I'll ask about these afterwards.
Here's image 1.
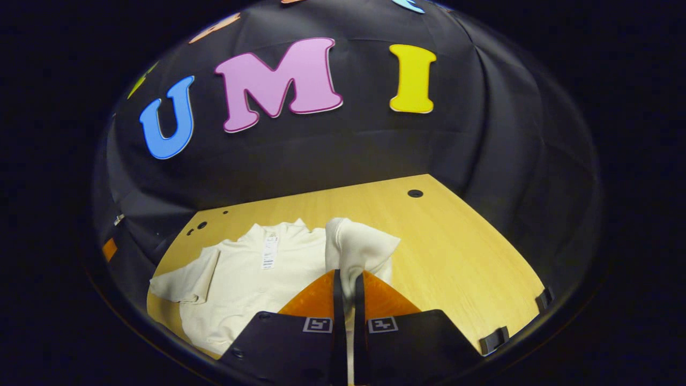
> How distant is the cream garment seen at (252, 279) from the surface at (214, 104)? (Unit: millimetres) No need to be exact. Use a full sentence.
The Euclidean distance from the surface at (214, 104) to the cream garment seen at (252, 279) measures 557 mm.
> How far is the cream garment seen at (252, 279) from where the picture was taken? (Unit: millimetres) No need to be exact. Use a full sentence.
In camera coordinates, the cream garment seen at (252, 279) has a depth of 303 mm.
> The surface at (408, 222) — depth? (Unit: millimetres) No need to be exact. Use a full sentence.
The distance from the camera to the surface at (408, 222) is 425 mm.
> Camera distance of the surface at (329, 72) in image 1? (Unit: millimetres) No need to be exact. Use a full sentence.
Looking through the camera, the surface at (329, 72) in image 1 is about 358 mm away.
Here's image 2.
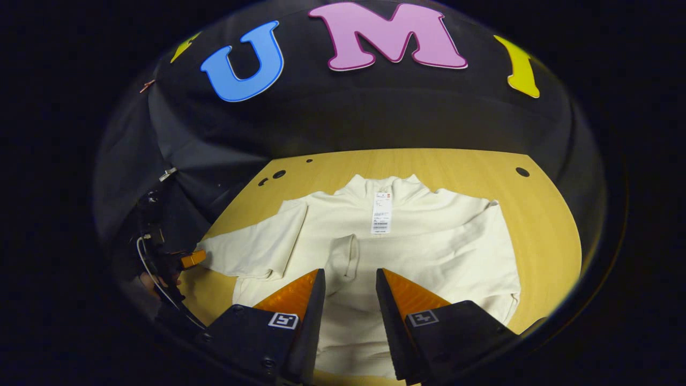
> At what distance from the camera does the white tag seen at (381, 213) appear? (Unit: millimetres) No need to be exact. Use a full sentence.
Relative to the camera, the white tag seen at (381, 213) sits at a depth of 344 mm.
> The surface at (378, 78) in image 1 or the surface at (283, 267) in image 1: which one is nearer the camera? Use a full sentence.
Comparing the surface at (378, 78) in image 1 with the surface at (283, 267) in image 1, the nearer to the camera is the surface at (283, 267) in image 1.
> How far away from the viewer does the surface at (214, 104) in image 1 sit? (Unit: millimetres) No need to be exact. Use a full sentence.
In camera coordinates, the surface at (214, 104) in image 1 has a depth of 329 mm.
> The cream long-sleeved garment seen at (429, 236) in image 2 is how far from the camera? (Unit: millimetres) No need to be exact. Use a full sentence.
The distance from the camera to the cream long-sleeved garment seen at (429, 236) in image 2 is 272 mm.
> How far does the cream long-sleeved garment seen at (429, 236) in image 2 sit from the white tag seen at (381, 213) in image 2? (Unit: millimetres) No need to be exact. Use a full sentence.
The direct distance between the white tag seen at (381, 213) in image 2 and the cream long-sleeved garment seen at (429, 236) in image 2 works out to 111 mm.
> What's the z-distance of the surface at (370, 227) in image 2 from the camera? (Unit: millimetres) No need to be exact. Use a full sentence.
Looking through the camera, the surface at (370, 227) in image 2 is about 325 mm away.
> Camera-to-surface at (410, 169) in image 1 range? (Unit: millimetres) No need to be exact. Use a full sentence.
The scene depth at the surface at (410, 169) in image 1 is 657 mm.
